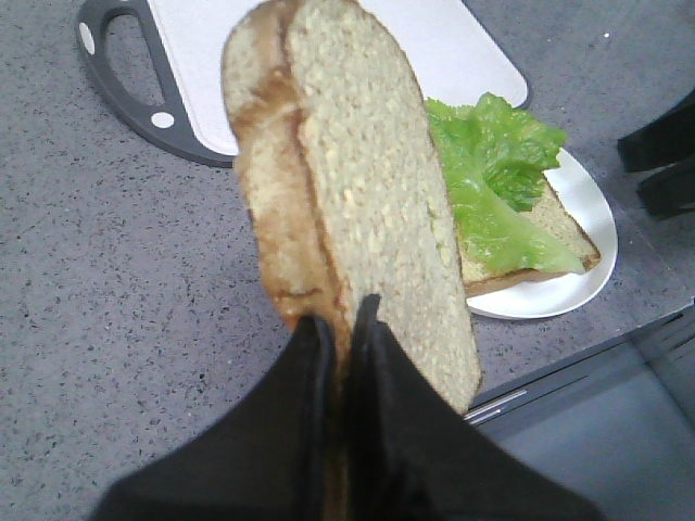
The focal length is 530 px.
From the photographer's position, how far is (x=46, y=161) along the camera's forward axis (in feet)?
1.143

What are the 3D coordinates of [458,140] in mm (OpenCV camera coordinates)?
(78, -68, 378)

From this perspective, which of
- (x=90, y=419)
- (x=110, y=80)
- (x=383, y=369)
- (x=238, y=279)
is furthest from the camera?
(x=110, y=80)

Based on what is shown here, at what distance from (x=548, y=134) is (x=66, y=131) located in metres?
0.335

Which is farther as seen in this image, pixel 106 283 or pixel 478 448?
pixel 106 283

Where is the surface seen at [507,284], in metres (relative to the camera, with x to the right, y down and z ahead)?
(0.104, 0.032, 0.349)

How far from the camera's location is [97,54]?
0.384 meters

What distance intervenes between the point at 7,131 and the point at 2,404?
0.186 meters

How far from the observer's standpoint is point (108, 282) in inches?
12.19

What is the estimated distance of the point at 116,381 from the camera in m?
0.280

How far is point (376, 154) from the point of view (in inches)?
5.42

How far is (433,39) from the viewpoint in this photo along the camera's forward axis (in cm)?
49.9

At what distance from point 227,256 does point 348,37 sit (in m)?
0.224

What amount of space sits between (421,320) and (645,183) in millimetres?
225

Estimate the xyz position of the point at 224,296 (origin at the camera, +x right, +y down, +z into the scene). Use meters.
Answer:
(-0.074, 0.036, 0.319)

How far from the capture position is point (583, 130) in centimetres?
47.6

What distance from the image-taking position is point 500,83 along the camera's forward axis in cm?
47.9

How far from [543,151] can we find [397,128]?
10.04 inches

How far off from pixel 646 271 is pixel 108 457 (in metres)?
0.370

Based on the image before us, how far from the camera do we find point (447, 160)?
14.50 inches

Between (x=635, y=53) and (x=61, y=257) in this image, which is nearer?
(x=61, y=257)

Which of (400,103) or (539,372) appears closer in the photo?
(400,103)

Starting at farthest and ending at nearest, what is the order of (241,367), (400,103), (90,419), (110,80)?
1. (110,80)
2. (241,367)
3. (90,419)
4. (400,103)
